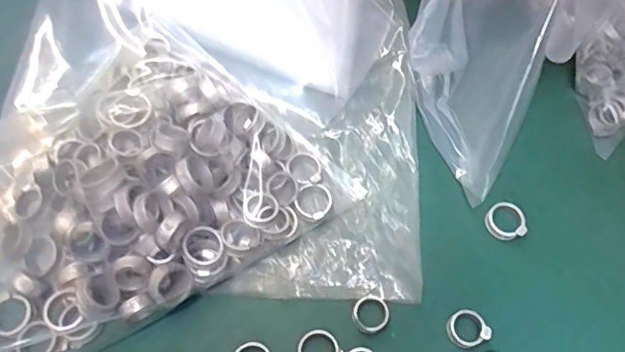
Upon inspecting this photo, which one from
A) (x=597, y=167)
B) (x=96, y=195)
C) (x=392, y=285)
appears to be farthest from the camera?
(x=597, y=167)

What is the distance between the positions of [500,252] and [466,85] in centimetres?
12.3

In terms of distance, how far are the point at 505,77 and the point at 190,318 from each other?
0.874 ft

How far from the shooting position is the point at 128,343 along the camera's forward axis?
1.104ft

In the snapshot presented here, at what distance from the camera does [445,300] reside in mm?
347

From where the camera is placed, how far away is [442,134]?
39.0 centimetres

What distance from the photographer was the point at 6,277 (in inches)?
13.85

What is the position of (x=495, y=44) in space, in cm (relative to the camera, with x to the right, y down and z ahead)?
(13.2, -9.5, 38.4)

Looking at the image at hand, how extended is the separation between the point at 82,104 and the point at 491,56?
29.6cm

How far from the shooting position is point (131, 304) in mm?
328

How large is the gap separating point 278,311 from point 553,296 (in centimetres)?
18.0

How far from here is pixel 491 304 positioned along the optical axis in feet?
1.138

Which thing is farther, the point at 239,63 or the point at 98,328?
the point at 239,63

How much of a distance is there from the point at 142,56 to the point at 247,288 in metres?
0.190

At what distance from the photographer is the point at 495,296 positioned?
1.147ft

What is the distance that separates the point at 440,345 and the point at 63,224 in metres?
0.246

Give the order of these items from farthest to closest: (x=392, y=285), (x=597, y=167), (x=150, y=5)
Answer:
(x=150, y=5)
(x=597, y=167)
(x=392, y=285)

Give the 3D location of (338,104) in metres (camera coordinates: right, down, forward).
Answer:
(0.019, -0.053, 0.396)

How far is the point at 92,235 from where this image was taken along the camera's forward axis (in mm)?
344

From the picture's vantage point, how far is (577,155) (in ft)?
1.286

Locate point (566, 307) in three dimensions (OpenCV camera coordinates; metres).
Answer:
(0.165, 0.085, 0.347)

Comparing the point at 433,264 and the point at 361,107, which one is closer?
the point at 433,264
